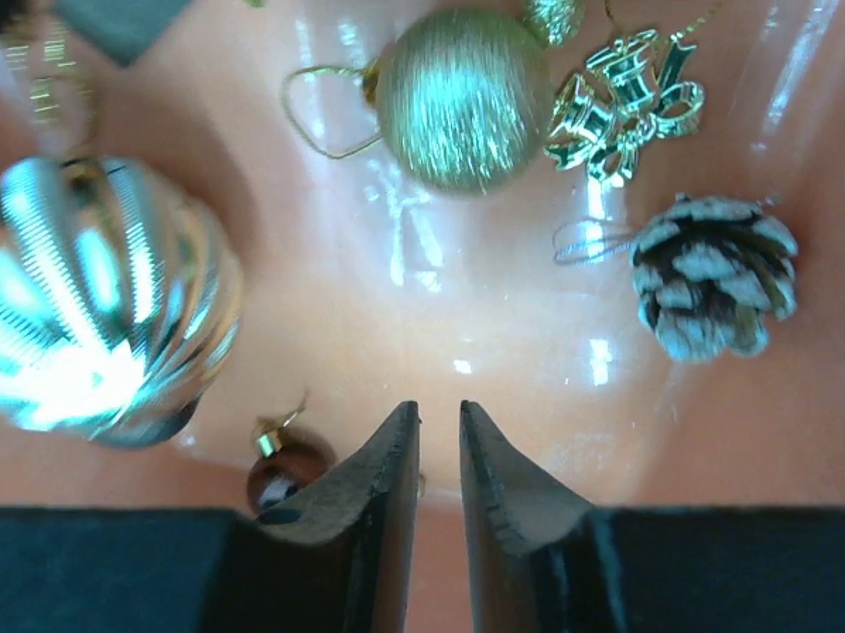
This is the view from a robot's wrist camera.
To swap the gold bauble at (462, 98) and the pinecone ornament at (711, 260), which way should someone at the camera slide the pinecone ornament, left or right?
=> left
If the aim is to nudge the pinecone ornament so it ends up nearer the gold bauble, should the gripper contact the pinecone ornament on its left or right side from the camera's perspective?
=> right
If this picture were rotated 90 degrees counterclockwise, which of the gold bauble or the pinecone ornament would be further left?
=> the gold bauble
